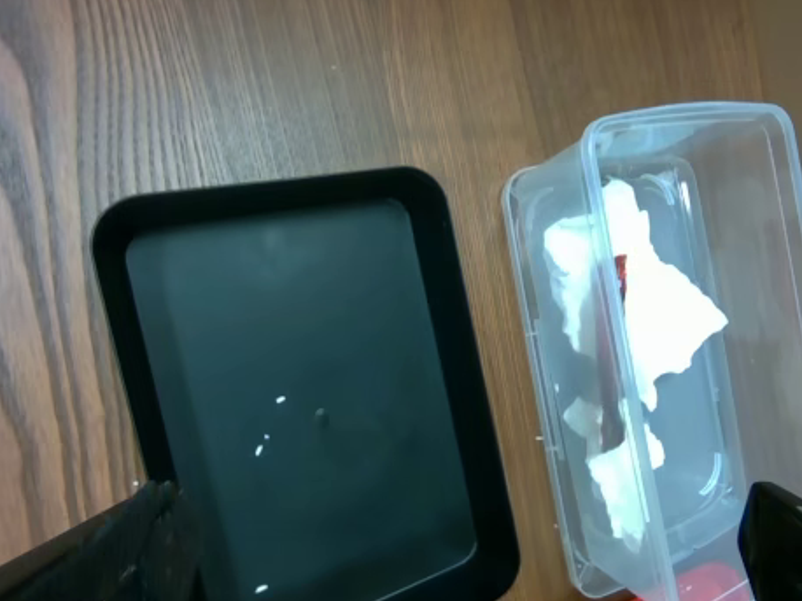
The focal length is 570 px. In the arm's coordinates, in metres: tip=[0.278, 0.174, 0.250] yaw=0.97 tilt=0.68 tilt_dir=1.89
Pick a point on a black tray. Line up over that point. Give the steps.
Black tray: pixel (284, 289)
Spot straight below the gripper: (266, 395)
Offset right in the image ≈ 0.008 m
Offset up in the image ≈ 0.063 m
Image right, in the arm's axes = (cos(yaw), sin(yaw)) = (cos(0.97), sin(0.97)) = (0.565, 0.825)
Image up, in the arm's axes = (-sin(yaw), cos(yaw)) = (-0.825, 0.565)
Move = offset right × image right + offset up × image up = 0.008 × (0.565, 0.825) + 0.063 × (-0.825, 0.565) = (-0.047, 0.042) m
Target = tip + move = (0.278, 0.174) + (-0.047, 0.042) = (0.231, 0.216) m
Distance to move = √((-0.047)² + 0.042²) = 0.063 m
Lined up already (within 0.02 m)? 0.063 ≥ 0.02, so no
